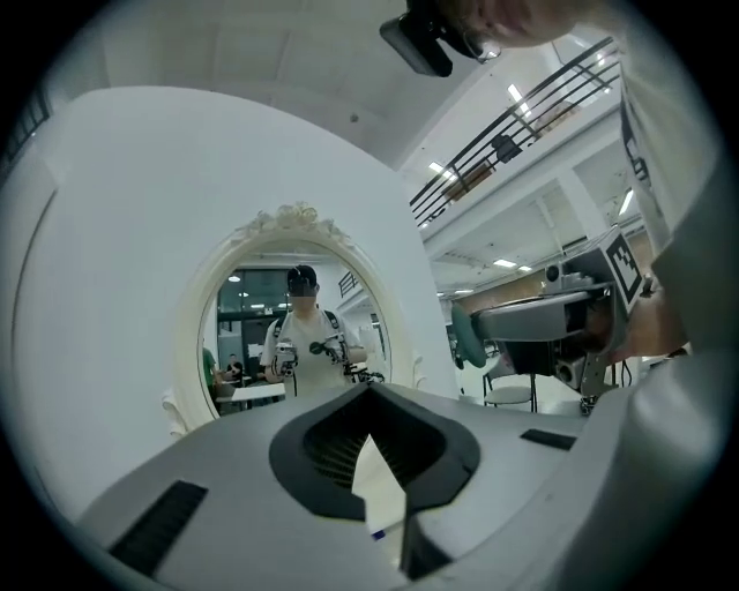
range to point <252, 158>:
0.41 metres.
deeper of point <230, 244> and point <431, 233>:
Point <431, 233>.
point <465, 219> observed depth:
2.41 metres.
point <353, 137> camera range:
3.10 metres.
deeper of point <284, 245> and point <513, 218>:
Point <513, 218>.
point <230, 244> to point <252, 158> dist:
0.34 metres.
